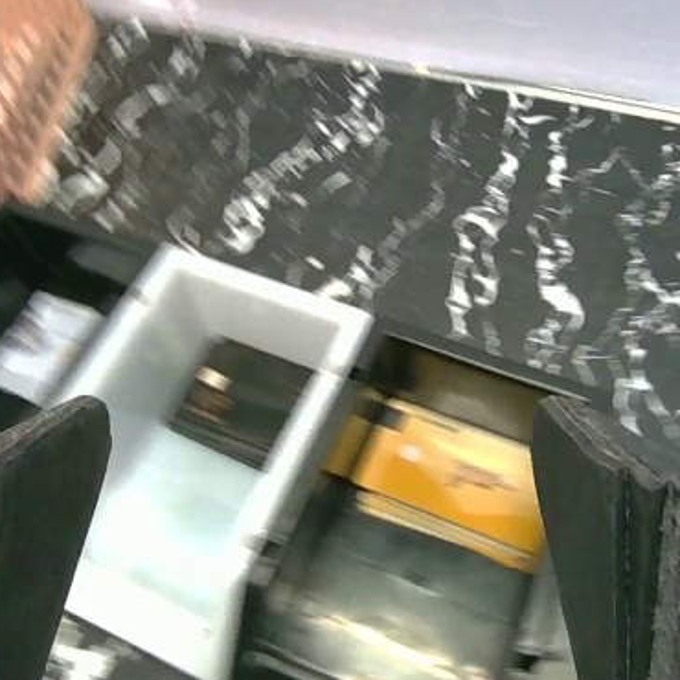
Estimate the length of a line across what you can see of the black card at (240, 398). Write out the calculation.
Physical span ~ 6.1 cm
Endpoints: (216, 449), (263, 353)
Apparent span = sqrt((263 - 216)**2 + (449 - 353)**2) = 107 px
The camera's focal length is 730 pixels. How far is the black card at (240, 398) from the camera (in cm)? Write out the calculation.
Distance from the camera = focal length * physical span / apparent span = 730 * 6.1 / 107 = 41.6 cm
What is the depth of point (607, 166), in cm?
50.0
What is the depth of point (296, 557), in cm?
33.6
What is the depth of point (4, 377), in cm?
43.6
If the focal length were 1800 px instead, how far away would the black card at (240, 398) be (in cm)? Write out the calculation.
Distance from the camera = focal length * physical span / apparent span = 1800 * 6.1 / 107 = 102.6 cm
